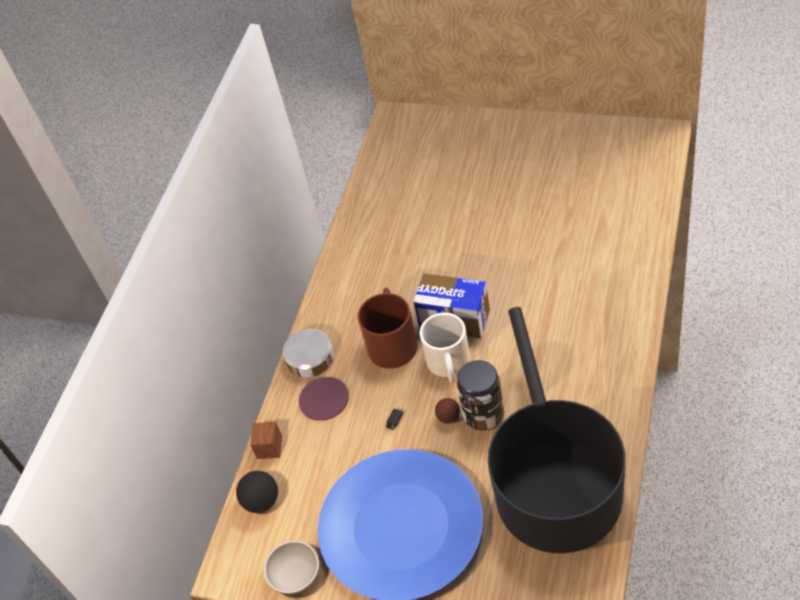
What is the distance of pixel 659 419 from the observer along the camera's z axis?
9.046 feet

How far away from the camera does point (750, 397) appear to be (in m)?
2.757

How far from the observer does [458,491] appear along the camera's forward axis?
5.674 ft

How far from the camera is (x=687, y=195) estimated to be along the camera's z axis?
2329 millimetres

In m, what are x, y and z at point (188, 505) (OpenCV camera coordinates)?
(-0.418, 0.406, 2.201)

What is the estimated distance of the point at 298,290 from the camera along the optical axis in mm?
2657

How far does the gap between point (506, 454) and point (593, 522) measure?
0.193 meters

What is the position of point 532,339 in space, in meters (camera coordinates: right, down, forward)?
(0.226, 0.067, 1.901)

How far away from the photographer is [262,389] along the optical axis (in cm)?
250.6

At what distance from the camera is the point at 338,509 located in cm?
174.2

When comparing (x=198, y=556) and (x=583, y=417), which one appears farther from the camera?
(x=198, y=556)

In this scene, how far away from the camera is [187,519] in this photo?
2204 mm

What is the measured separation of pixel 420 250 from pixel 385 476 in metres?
0.478

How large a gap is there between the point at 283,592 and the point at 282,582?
37 mm

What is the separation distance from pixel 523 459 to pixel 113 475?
701 millimetres

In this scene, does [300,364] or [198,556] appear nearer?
[300,364]

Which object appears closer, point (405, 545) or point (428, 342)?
point (405, 545)
